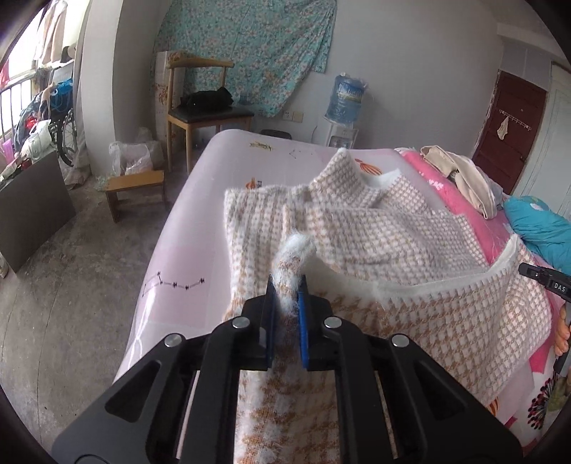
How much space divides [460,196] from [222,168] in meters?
0.619

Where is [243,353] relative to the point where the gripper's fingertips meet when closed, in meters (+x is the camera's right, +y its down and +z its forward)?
(-0.015, 0.010, -0.063)

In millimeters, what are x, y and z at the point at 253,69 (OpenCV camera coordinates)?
(-246, -1174, 1308)

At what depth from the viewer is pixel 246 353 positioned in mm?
67

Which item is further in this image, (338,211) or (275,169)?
(275,169)

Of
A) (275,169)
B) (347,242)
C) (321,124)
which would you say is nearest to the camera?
(347,242)

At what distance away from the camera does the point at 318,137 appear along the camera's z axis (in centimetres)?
168.2

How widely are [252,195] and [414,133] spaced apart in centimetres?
224.2

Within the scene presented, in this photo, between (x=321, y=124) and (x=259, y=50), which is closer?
(x=259, y=50)

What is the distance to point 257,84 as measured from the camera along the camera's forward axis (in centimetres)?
139.4

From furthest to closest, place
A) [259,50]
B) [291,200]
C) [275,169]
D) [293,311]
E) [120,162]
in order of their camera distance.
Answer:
[259,50] > [120,162] > [275,169] > [291,200] > [293,311]

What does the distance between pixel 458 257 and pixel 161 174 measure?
1.069m

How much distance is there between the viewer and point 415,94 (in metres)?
1.549

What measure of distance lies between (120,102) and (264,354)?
1501 millimetres

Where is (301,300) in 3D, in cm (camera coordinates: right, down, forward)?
(0.7, 3.3, 9.7)

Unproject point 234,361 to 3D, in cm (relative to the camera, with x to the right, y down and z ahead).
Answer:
(-1.8, 4.5, 6.2)

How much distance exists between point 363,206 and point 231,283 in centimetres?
25.1

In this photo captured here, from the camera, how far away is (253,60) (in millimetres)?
1256

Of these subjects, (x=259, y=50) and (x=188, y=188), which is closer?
(x=188, y=188)

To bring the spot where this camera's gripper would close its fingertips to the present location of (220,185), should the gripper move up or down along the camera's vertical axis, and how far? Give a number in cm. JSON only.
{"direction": "up", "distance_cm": 10.4}

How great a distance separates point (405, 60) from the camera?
131.6 centimetres

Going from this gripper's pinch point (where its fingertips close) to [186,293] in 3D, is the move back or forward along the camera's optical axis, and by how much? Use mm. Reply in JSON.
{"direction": "forward", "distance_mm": 64}

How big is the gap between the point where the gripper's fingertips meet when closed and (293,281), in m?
0.020

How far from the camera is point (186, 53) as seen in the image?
1026 mm

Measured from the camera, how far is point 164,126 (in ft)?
4.043

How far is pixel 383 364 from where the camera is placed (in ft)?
0.209

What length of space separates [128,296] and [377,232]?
2.580ft
